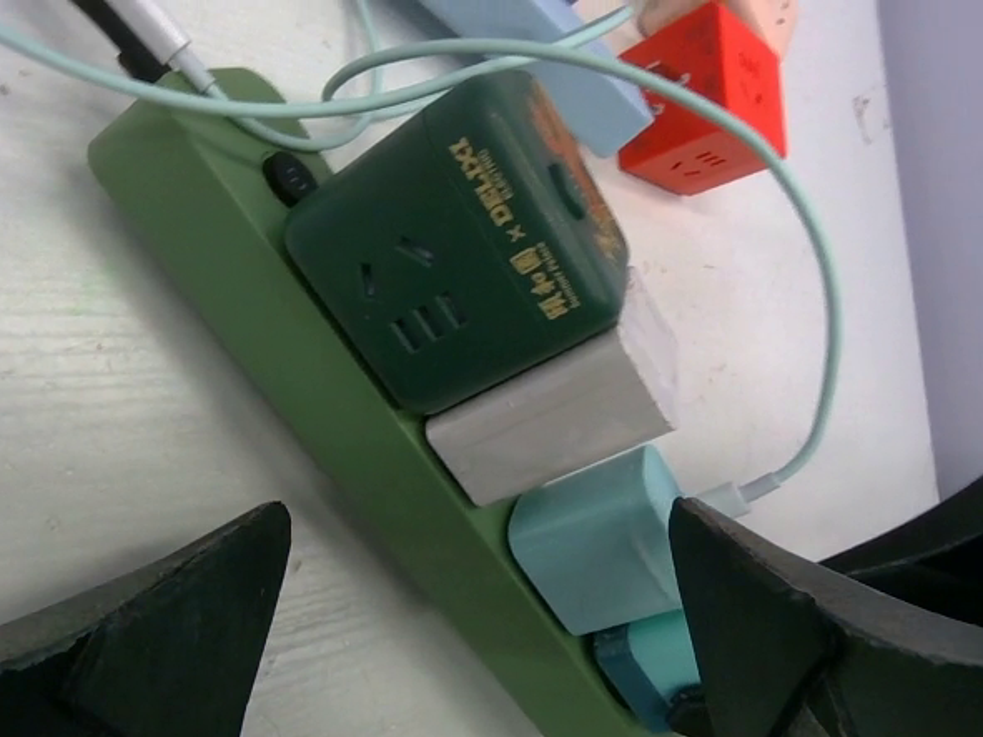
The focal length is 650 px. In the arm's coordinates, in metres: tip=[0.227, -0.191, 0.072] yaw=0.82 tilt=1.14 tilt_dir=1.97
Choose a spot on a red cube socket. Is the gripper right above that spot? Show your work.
Red cube socket: pixel (707, 50)
Spot straight below the gripper: (426, 510)
Offset right in the image ≈ 0.138 m
Offset up in the image ≈ 0.195 m
Image right, in the arm's axes = (cos(yaw), sin(yaw)) = (cos(0.82), sin(0.82)) = (0.682, 0.731)
Image up, in the arm's axes = (-sin(yaw), cos(yaw)) = (-0.731, 0.682)
Move = offset right × image right + offset up × image up = 0.138 × (0.682, 0.731) + 0.195 × (-0.731, 0.682) = (-0.048, 0.234) m
Target = tip + move = (0.227, -0.191) + (-0.048, 0.234) = (0.179, 0.043) m
Distance to move = √((-0.048)² + 0.234²) = 0.239 m
Lined up (within 0.02 m)? 0.239 ≥ 0.02, so no
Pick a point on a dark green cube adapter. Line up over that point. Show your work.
Dark green cube adapter: pixel (463, 250)
Spot straight below the gripper: (426, 510)
Offset right in the image ≈ -0.019 m, after correcting for the viewing angle (in raw pixels, the point is right of the landing spot)
Offset up in the image ≈ 0.052 m
Image right, in the arm's axes = (cos(yaw), sin(yaw)) = (cos(0.82), sin(0.82)) = (0.682, 0.731)
Image up, in the arm's axes = (-sin(yaw), cos(yaw)) = (-0.731, 0.682)
Move = offset right × image right + offset up × image up = -0.019 × (0.682, 0.731) + 0.052 × (-0.731, 0.682) = (-0.051, 0.022) m
Target = tip + move = (0.227, -0.191) + (-0.051, 0.022) = (0.176, -0.169) m
Distance to move = √((-0.051)² + 0.022²) = 0.056 m
Lined up before moving (within 0.02 m)? 0.056 ≥ 0.02, so no
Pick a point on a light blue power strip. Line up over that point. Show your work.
Light blue power strip: pixel (602, 108)
Spot straight below the gripper: (426, 510)
Offset right in the image ≈ 0.090 m
Offset up in the image ≈ 0.155 m
Image right, in the arm's axes = (cos(yaw), sin(yaw)) = (cos(0.82), sin(0.82)) = (0.682, 0.731)
Image up, in the arm's axes = (-sin(yaw), cos(yaw)) = (-0.731, 0.682)
Move = offset right × image right + offset up × image up = 0.090 × (0.682, 0.731) + 0.155 × (-0.731, 0.682) = (-0.052, 0.172) m
Target = tip + move = (0.227, -0.191) + (-0.052, 0.172) = (0.175, -0.019) m
Distance to move = √((-0.052)² + 0.172²) = 0.180 m
Lined up before moving (within 0.02 m)? 0.180 ≥ 0.02, so no
